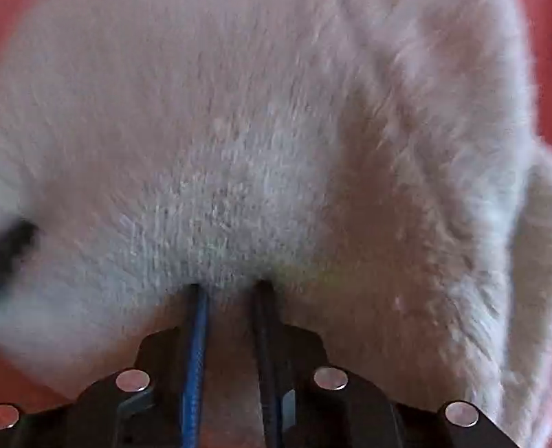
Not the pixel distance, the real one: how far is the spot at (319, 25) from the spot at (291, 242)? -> About 0.067 m apart.
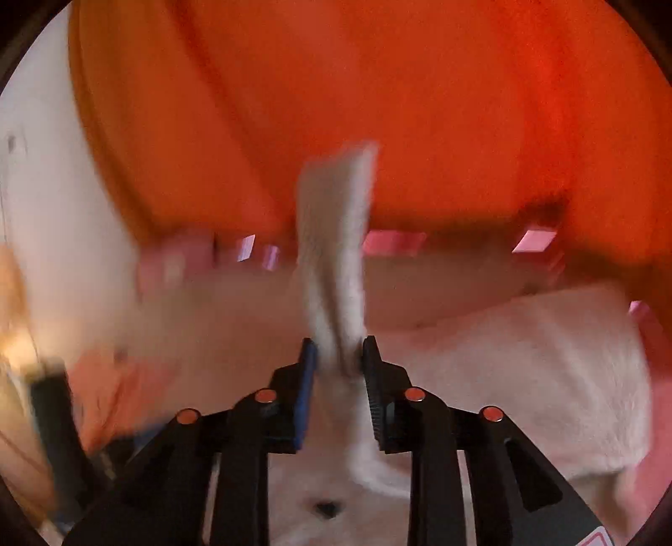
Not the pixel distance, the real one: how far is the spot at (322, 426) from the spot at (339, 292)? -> About 0.137 m apart.
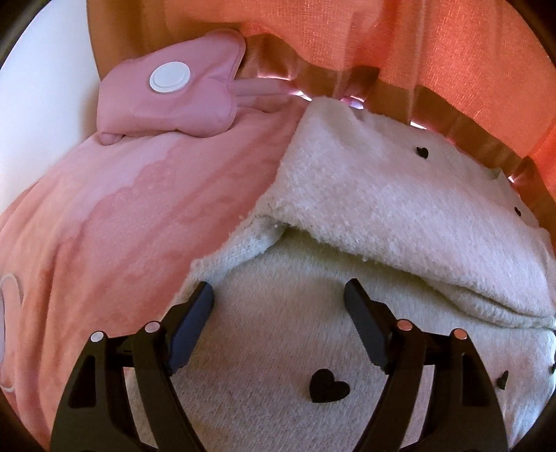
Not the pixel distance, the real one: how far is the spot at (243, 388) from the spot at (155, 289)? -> About 0.077 m apart.
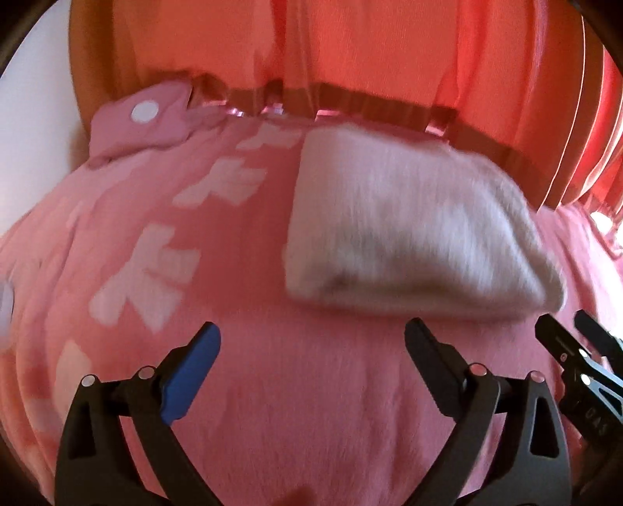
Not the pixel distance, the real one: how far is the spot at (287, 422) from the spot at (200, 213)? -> About 0.164 m apart.
